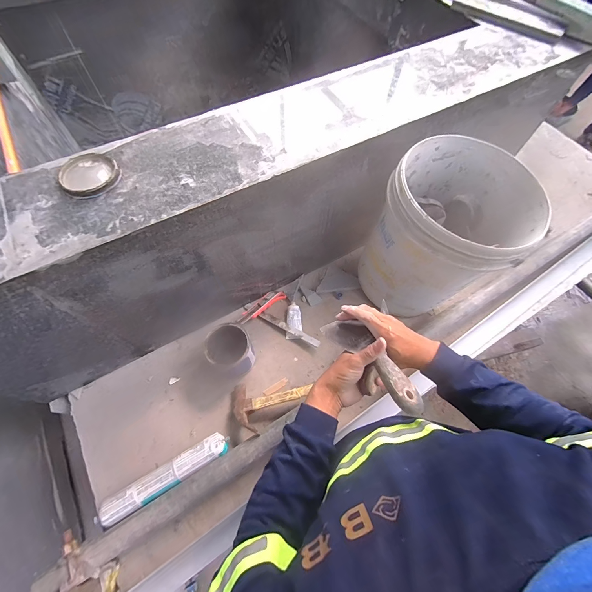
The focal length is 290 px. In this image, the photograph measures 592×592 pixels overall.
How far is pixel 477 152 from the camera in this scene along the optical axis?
2.026ft

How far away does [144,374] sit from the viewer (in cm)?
74.5

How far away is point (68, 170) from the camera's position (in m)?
0.467

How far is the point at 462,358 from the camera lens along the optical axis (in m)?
0.443

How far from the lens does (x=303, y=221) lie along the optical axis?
64.5 centimetres

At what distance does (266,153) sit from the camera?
507 mm

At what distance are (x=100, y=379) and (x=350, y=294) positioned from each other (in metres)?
0.690

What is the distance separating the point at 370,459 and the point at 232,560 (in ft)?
0.598

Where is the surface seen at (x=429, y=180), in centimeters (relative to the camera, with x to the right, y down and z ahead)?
(32.5, -28.1, 70.3)

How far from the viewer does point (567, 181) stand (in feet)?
3.443

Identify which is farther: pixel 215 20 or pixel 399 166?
pixel 215 20

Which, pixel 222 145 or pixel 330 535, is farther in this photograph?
pixel 222 145

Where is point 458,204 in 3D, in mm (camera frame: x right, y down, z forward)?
(341, -191, 606)

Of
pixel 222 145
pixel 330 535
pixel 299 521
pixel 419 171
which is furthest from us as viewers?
pixel 419 171

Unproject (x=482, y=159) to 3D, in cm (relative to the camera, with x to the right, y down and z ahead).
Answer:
(40.3, -29.6, 62.4)

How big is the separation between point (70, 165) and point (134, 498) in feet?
2.089

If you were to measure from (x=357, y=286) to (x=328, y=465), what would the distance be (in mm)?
522

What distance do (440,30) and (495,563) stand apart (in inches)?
43.90

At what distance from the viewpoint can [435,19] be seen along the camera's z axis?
2.566ft

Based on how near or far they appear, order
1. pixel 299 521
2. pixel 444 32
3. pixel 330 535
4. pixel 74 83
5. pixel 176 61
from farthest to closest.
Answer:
pixel 176 61 > pixel 74 83 > pixel 444 32 > pixel 299 521 > pixel 330 535

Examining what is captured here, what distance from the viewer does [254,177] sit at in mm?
482

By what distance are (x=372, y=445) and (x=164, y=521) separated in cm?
49.0

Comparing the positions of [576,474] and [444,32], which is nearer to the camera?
[576,474]
